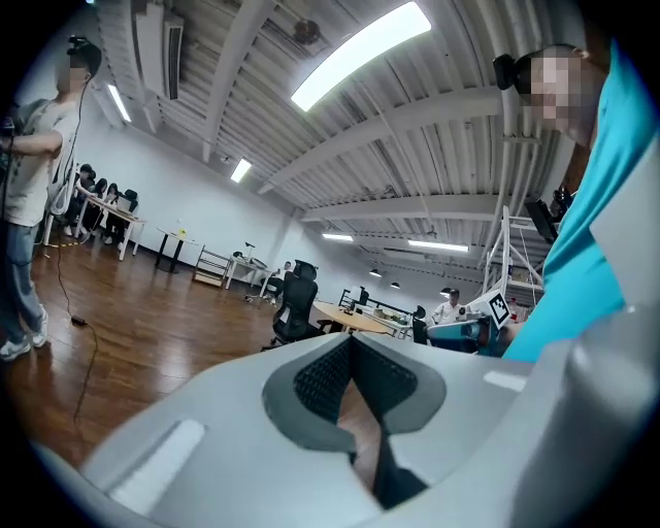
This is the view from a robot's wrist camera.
Input: Tell me the distance from the viewpoint to pixel (368, 366).
(a) 3.8 cm
(b) 7.6 cm
Output: (b) 7.6 cm
Input: Give the depth of pixel (366, 361) relative to the camera.
(a) 4.5 cm
(b) 23.6 cm
(c) 13.6 cm
(d) 7.8 cm
Output: (d) 7.8 cm
Input: I'm wondering how far pixel (366, 361) is from pixel (368, 366).
Output: 0.3 cm
